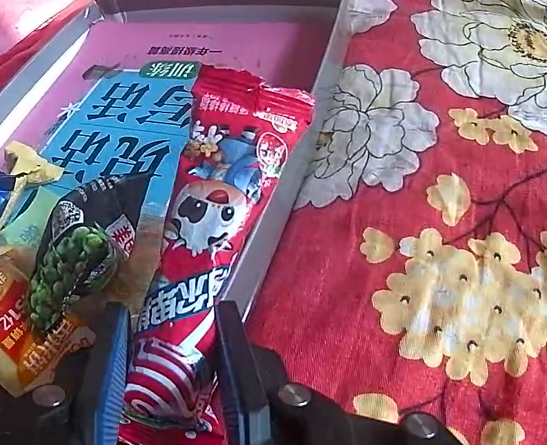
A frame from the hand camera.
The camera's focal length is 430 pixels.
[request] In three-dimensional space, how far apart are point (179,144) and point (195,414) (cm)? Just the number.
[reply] 15.9
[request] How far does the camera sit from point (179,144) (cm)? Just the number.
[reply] 22.7
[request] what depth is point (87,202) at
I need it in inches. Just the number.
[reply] 5.0
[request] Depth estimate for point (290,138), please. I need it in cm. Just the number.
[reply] 12.3
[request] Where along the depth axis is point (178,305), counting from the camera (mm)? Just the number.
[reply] 105
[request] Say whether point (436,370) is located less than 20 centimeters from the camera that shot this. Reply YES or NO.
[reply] YES
